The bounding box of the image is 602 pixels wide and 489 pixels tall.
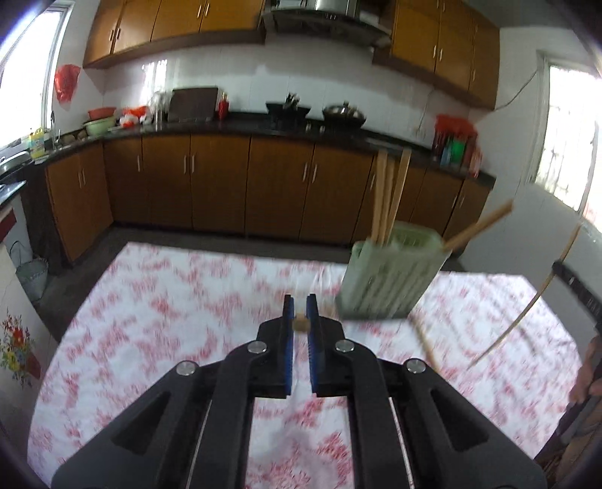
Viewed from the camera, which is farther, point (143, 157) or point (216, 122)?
point (216, 122)

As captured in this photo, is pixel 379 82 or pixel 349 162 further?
pixel 379 82

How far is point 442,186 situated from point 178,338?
1756mm

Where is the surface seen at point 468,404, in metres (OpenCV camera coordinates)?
(0.052, 0.049, 0.044)

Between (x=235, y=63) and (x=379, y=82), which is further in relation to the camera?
(x=379, y=82)

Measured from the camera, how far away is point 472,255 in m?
1.65

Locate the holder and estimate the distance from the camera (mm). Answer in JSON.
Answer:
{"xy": [391, 278], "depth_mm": 289}

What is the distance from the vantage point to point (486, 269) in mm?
1465

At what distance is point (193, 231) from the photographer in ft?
5.15

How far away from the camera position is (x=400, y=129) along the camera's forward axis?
5.587ft

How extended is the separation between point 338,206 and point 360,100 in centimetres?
96.1

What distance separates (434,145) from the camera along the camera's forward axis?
66.96 inches

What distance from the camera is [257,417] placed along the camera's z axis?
0.636ft

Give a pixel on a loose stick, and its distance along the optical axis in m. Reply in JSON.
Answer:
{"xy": [423, 339], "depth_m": 0.313}

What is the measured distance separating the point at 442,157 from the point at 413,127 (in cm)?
37.2

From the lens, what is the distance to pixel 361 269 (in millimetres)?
282

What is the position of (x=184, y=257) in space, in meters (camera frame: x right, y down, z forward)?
(-0.215, 0.022, 0.396)

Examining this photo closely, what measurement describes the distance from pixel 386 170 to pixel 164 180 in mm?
1519

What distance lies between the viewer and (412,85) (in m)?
1.47
